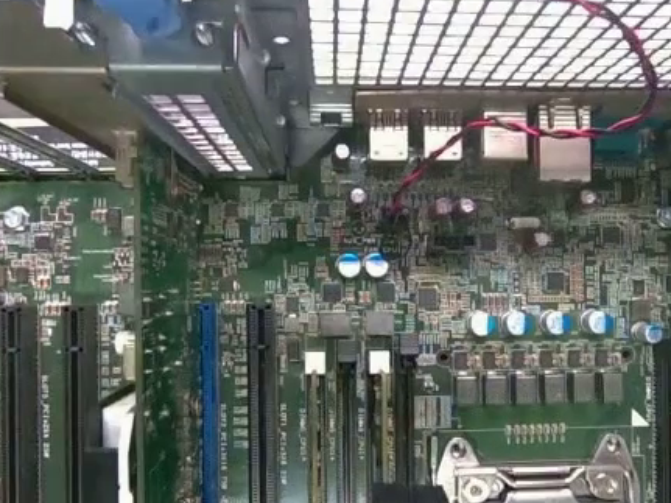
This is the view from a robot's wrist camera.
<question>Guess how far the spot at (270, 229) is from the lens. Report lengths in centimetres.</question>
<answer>Roughly 21.8 centimetres.</answer>
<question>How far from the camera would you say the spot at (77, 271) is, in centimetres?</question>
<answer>21.7 centimetres from the camera.</answer>
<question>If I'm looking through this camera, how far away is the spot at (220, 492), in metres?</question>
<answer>0.213 metres.</answer>
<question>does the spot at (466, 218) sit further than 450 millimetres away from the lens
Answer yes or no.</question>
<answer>no</answer>
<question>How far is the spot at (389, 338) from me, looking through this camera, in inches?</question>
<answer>Close to 8.3 inches.</answer>
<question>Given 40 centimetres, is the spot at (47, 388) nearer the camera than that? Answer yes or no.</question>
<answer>yes</answer>
